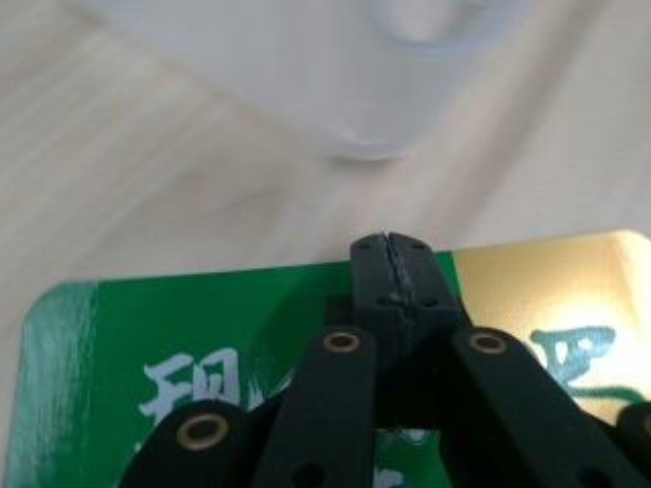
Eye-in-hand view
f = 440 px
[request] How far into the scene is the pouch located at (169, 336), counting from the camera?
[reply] approximately 9.1 cm
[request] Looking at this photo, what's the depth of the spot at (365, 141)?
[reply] approximately 13.0 cm
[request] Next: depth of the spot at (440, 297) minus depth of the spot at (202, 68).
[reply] approximately -5.9 cm
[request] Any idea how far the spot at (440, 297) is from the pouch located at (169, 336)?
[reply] approximately 5.4 cm
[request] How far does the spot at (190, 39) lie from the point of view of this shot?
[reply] approximately 14.2 cm
